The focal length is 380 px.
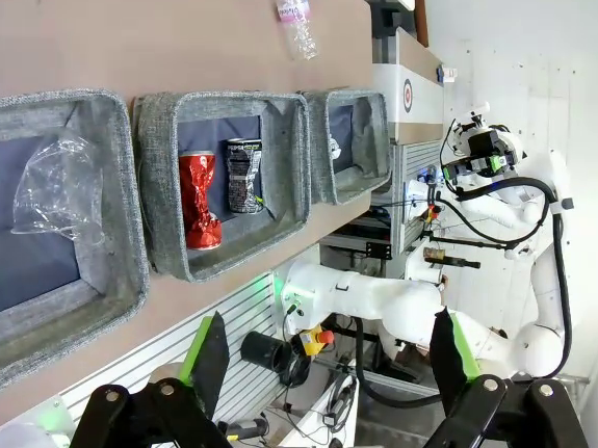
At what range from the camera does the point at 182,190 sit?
463 mm

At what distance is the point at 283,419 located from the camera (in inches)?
40.74

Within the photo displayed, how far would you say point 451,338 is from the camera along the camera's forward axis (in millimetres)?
120

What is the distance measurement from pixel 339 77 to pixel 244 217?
43.5 centimetres

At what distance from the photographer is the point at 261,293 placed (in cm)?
92.6

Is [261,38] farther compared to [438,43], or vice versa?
[438,43]

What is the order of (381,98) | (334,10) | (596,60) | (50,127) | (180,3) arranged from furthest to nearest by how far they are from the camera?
(596,60), (381,98), (334,10), (180,3), (50,127)

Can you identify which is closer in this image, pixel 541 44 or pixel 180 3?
pixel 180 3

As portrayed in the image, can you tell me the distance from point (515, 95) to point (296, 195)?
3.32 metres

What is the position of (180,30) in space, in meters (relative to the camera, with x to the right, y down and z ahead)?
(-0.158, -0.256, 0.438)

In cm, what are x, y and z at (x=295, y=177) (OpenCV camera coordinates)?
(-0.5, -7.9, 62.9)

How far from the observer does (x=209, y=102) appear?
0.49m

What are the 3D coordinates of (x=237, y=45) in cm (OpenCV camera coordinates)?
(-9.6, -27.6, 53.4)

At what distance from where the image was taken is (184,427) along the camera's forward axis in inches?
3.28

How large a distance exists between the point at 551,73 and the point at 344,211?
3.18 meters

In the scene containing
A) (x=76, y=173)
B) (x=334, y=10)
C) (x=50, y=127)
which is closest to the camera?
(x=50, y=127)

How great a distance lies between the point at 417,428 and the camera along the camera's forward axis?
290.1 centimetres

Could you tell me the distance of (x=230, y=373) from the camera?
33.98 inches

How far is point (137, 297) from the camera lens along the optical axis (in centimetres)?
36.0

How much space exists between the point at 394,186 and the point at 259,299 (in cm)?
126.1

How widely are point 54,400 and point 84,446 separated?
1.828ft

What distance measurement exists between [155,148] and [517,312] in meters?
3.93

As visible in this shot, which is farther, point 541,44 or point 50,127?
point 541,44
